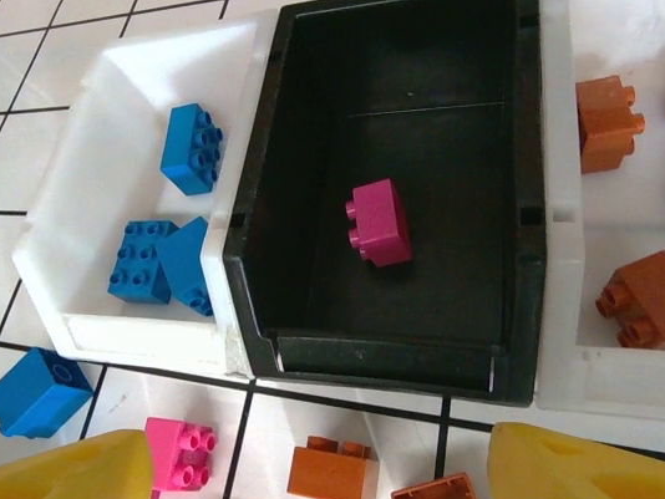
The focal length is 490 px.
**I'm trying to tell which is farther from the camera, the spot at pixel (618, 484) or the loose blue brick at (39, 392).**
the loose blue brick at (39, 392)

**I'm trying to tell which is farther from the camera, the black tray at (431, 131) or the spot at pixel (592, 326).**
the black tray at (431, 131)

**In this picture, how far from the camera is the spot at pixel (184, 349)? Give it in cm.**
about 23.3 centimeters

